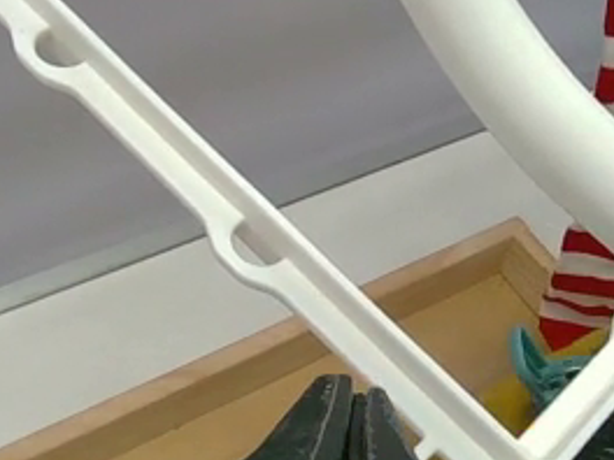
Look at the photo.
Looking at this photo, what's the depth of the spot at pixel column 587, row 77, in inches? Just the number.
36.8
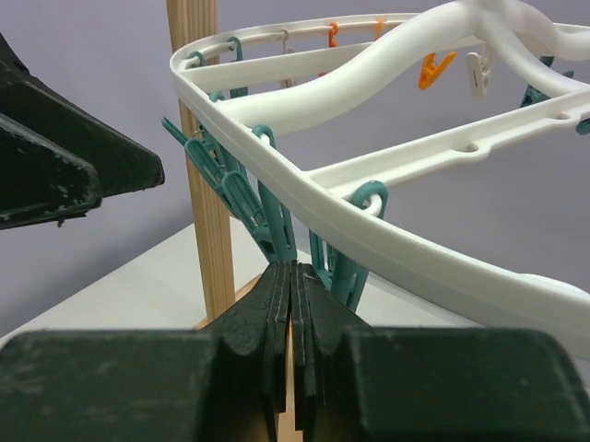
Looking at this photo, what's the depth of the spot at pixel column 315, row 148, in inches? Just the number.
27.6
